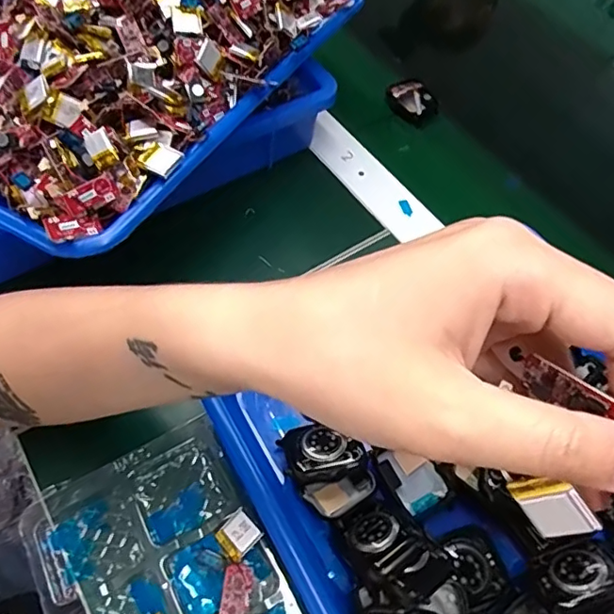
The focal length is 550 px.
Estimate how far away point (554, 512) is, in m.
0.16
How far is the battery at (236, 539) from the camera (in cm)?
29.3
